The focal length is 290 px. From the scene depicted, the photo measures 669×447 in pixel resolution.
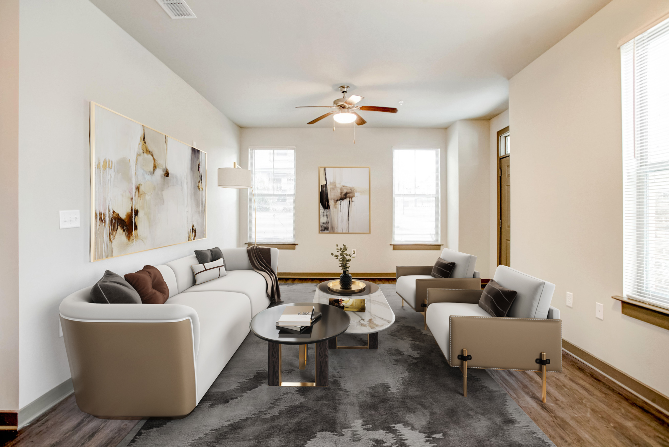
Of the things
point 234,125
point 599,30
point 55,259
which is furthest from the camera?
point 234,125

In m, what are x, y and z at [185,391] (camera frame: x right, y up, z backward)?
(-0.85, -0.96, -1.66)

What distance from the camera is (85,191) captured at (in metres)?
2.20

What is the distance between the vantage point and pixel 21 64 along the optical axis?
1.74 metres

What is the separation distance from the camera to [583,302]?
98.0 inches

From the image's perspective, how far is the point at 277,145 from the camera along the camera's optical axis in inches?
219

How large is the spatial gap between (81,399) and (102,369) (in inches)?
11.1

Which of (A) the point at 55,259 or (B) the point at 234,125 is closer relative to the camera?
(A) the point at 55,259

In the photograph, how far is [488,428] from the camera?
5.48 feet

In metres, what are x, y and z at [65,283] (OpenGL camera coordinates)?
(-1.88, -0.42, -2.04)

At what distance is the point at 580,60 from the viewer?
98.0 inches

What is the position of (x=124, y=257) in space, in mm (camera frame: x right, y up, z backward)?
(-1879, -301, -2604)

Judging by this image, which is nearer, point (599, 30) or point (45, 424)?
point (45, 424)

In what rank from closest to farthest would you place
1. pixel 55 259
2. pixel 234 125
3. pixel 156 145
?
pixel 55 259
pixel 156 145
pixel 234 125

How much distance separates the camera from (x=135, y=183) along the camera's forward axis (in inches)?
107

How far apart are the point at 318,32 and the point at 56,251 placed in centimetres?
264

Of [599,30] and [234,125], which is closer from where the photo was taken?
[599,30]

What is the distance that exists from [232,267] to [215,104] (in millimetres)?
2458

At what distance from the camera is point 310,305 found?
102 inches

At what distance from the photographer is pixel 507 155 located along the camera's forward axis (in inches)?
182

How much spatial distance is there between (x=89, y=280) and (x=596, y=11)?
4.52 metres

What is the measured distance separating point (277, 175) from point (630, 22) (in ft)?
15.7

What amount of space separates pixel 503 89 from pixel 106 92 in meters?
4.39
